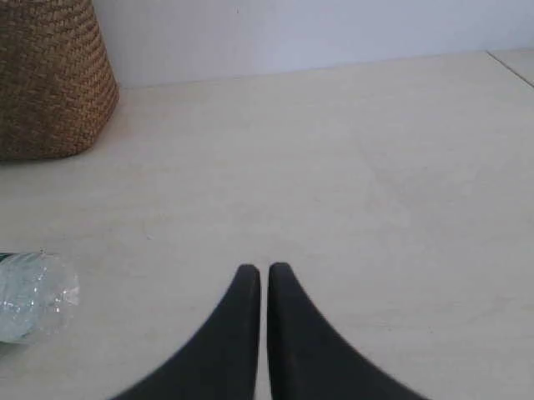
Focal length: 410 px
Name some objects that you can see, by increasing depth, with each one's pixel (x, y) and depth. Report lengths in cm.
clear plastic bottle: [39, 292], 29.3 cm
brown wicker basket: [58, 87], 45.9 cm

